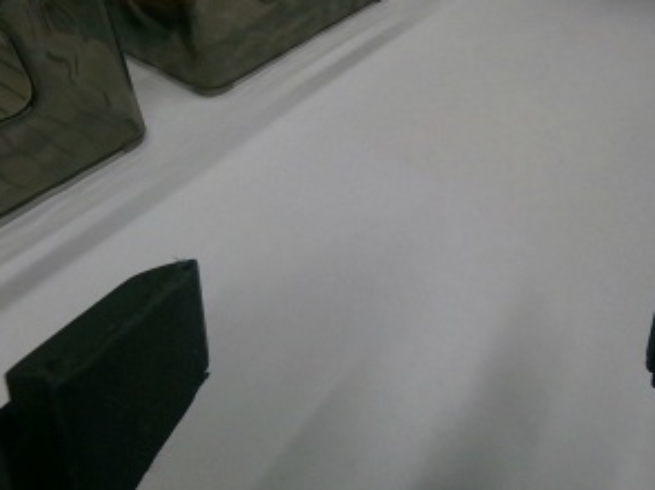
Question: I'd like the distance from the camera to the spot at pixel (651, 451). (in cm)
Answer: 12.6 cm.

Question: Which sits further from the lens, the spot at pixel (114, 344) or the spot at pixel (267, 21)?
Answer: The spot at pixel (267, 21).

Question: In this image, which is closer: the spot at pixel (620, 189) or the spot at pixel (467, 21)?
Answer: The spot at pixel (620, 189).

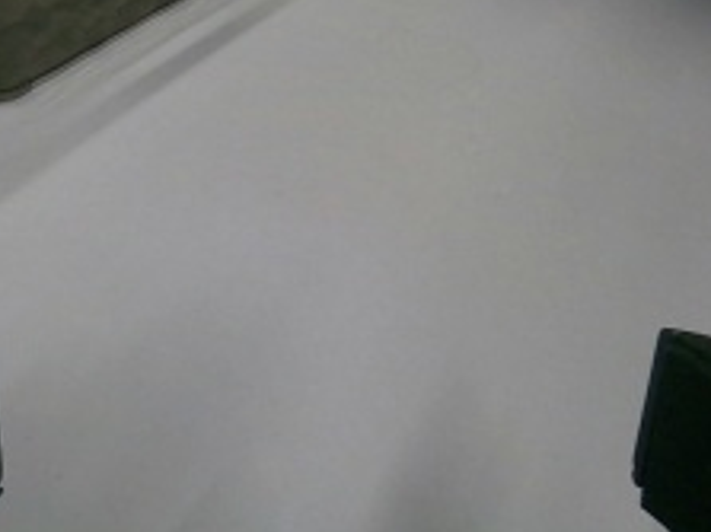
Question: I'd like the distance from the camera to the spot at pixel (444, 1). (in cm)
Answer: 31.7 cm.

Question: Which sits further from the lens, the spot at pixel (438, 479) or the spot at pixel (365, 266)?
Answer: The spot at pixel (365, 266).

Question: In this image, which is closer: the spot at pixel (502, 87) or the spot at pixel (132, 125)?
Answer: The spot at pixel (132, 125).

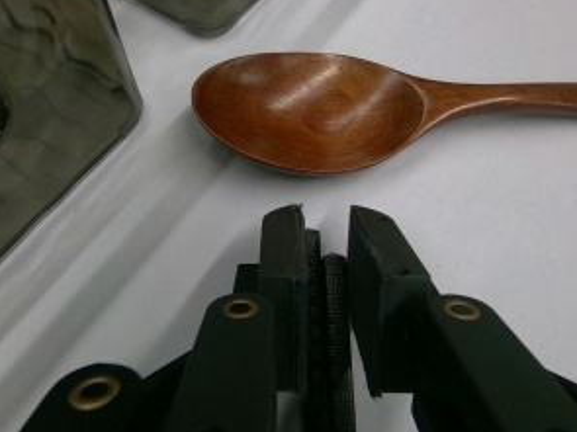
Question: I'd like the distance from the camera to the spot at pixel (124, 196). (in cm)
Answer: 12.1 cm.

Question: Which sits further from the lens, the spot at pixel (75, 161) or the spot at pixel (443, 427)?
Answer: The spot at pixel (75, 161).

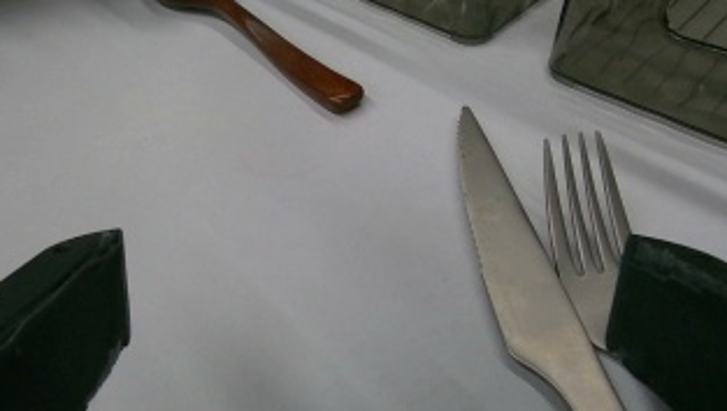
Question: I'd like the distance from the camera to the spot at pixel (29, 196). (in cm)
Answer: 18.3 cm.

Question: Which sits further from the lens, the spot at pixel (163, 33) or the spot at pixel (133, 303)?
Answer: The spot at pixel (163, 33).

